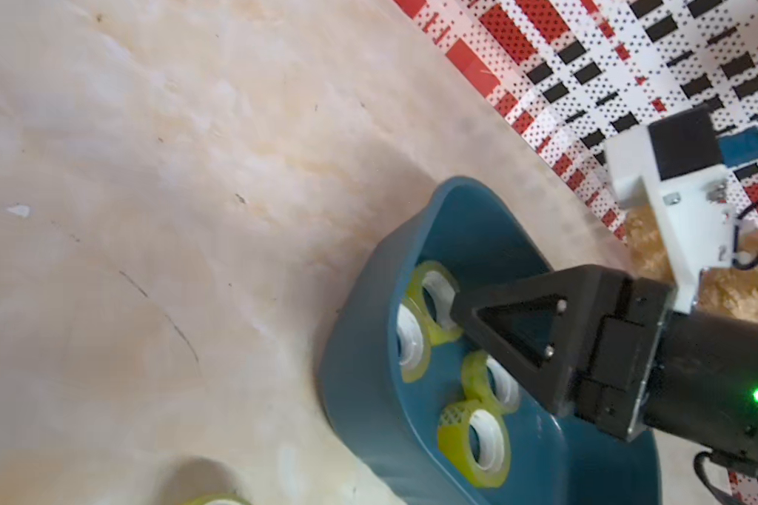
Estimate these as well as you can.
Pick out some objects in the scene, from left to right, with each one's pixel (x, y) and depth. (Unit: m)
yellow tape roll: [414, 343], 0.286 m
yellow tape roll: [488, 467], 0.301 m

